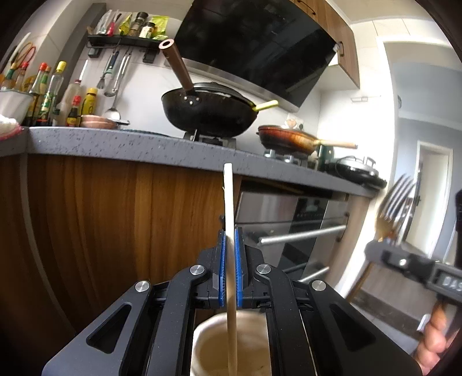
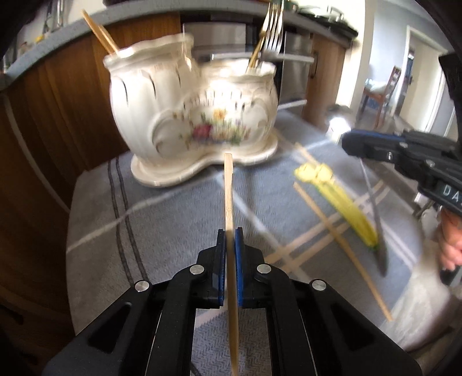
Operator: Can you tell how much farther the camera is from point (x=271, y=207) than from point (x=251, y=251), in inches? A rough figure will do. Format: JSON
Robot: {"answer_in": 3}
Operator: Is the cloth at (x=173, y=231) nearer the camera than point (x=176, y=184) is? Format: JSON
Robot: {"answer": true}
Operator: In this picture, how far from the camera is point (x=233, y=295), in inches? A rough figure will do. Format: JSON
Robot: {"answer_in": 4}
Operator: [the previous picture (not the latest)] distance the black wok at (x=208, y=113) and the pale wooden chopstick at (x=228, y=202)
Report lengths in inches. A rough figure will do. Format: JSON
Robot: {"answer_in": 17}
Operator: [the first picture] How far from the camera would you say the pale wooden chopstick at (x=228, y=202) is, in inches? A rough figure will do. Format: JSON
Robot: {"answer_in": 6}
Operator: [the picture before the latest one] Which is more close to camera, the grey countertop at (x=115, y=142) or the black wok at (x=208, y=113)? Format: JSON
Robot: {"answer": "grey countertop"}
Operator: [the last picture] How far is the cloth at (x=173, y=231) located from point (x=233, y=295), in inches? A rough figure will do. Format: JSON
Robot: {"answer_in": 3}
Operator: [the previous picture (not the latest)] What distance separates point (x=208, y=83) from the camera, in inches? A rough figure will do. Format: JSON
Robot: {"answer_in": 19}
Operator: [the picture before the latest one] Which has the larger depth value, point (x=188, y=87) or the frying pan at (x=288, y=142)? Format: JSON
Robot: {"answer": "frying pan at (x=288, y=142)"}
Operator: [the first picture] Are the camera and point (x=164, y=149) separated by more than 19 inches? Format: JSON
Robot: {"answer": false}
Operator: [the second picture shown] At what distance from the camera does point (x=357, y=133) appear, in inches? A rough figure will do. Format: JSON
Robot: {"answer_in": 4}
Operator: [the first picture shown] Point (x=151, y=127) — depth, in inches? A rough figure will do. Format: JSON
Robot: {"answer_in": 30}
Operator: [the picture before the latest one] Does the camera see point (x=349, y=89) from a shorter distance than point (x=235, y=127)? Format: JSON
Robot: {"answer": false}
